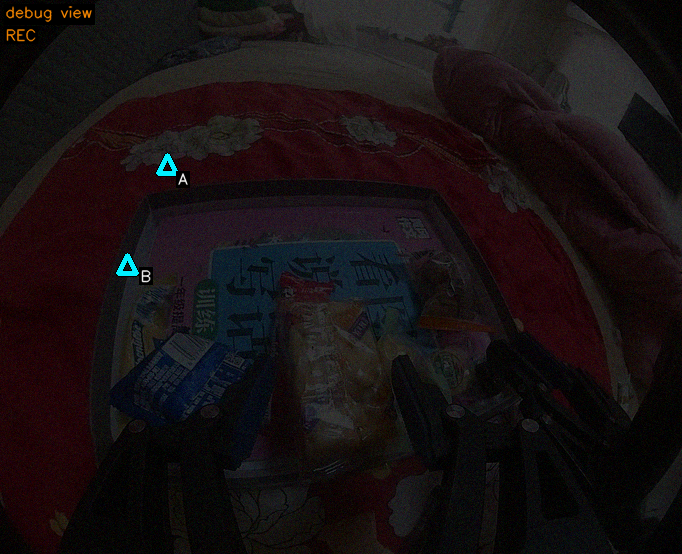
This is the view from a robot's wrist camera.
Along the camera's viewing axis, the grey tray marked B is sixteen centimetres out.
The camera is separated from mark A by twenty-five centimetres.
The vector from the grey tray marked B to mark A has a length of seventeen centimetres.
